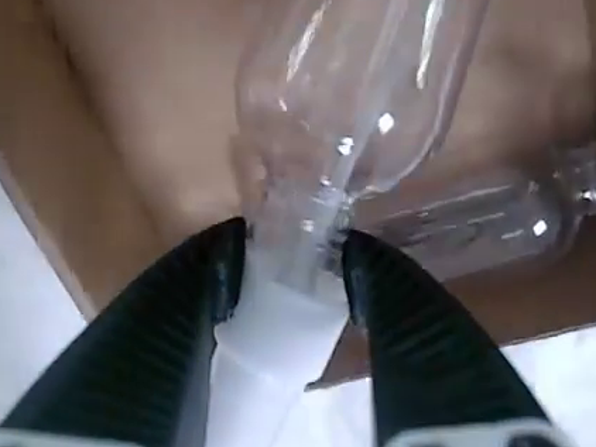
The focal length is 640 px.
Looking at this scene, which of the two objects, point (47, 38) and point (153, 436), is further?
point (47, 38)

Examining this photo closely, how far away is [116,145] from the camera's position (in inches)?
7.79

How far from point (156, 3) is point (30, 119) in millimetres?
46

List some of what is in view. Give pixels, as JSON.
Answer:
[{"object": "bottle", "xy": [380, 52]}]

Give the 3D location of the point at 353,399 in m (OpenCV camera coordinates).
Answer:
(0.021, 0.067, 0.247)

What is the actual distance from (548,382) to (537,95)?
0.11m

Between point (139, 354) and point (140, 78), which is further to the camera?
point (140, 78)

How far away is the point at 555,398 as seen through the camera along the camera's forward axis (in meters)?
0.24

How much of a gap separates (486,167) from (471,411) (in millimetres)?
119

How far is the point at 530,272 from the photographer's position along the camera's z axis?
19.5 centimetres

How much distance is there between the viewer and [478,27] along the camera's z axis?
6.68 inches

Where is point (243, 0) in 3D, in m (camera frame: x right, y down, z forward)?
(-0.015, -0.062, 0.173)

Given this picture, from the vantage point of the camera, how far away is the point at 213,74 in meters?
0.18

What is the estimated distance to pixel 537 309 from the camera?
182 millimetres

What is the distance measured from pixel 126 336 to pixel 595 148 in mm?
144

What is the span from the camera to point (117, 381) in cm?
9.3

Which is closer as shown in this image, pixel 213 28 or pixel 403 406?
pixel 403 406

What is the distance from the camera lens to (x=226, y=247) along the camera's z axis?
0.13 metres
